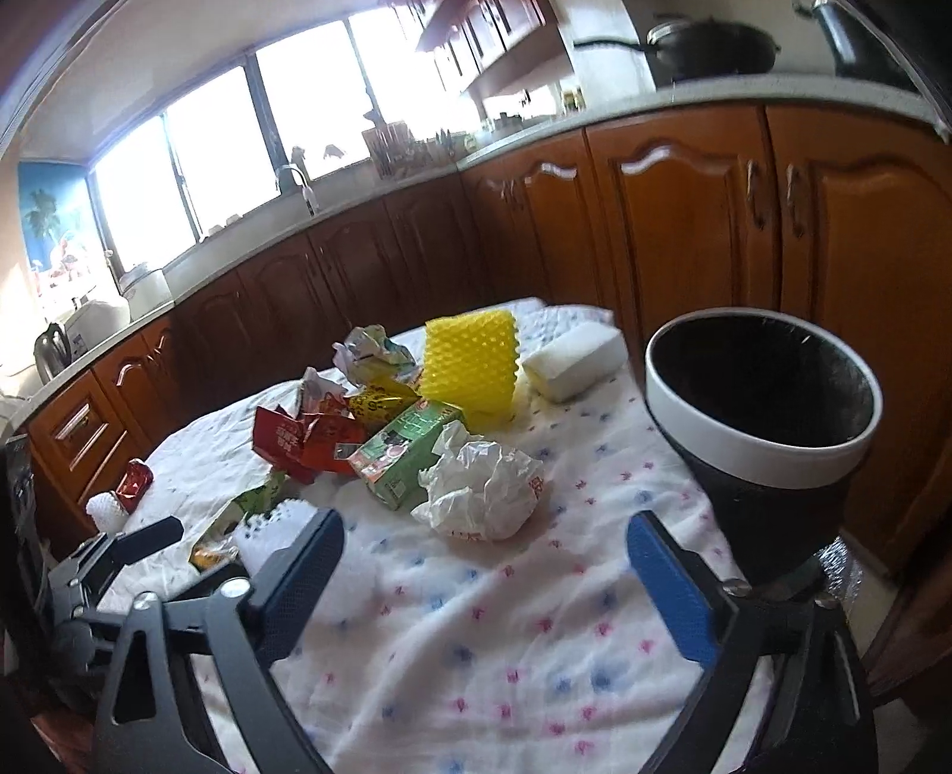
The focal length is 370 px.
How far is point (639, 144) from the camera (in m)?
0.523
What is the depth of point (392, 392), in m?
0.310
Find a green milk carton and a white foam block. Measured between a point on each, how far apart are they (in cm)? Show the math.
Green milk carton: pixel (391, 461), depth: about 24.3 cm
White foam block: pixel (589, 353), depth: about 27.5 cm
Gap in the image plane: about 16.5 cm
Depth gap = 27.5 - 24.3 = 3.2 cm
Total distance = sqrt(gap in the image plane^2 + depth gap^2) = sqrt(16.5^2 + 3.2^2) = 16.8 cm
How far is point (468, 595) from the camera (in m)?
0.166
